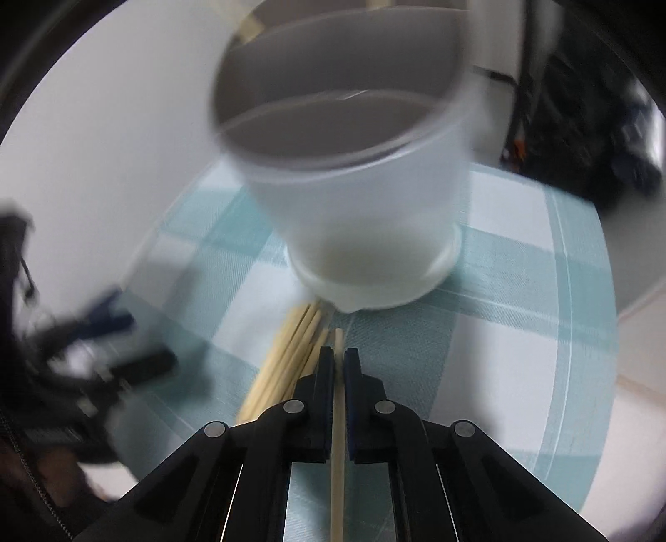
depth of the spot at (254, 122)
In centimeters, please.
8.5
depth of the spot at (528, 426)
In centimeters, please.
10.5
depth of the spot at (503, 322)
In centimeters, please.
13.9
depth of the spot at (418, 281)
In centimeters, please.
14.7
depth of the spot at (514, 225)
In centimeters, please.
17.0
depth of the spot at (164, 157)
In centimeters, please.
72.5
